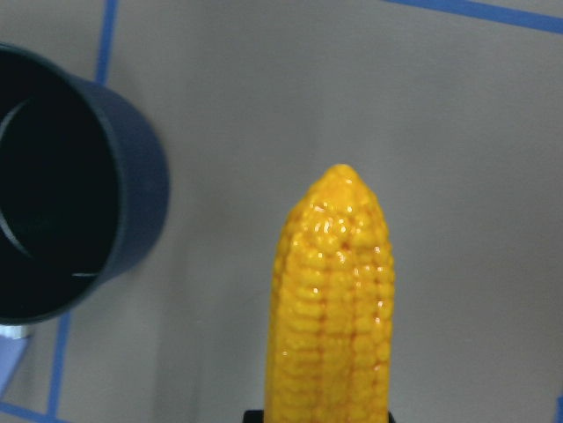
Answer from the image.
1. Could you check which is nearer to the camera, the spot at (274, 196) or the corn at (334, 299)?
the corn at (334, 299)
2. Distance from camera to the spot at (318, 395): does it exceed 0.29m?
no
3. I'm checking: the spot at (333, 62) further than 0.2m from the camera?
yes
